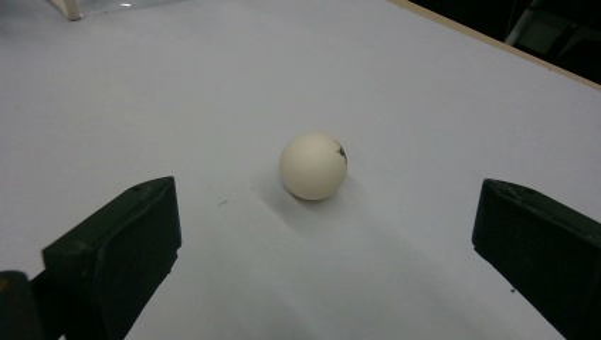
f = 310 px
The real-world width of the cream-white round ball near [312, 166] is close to 3.8 centimetres.
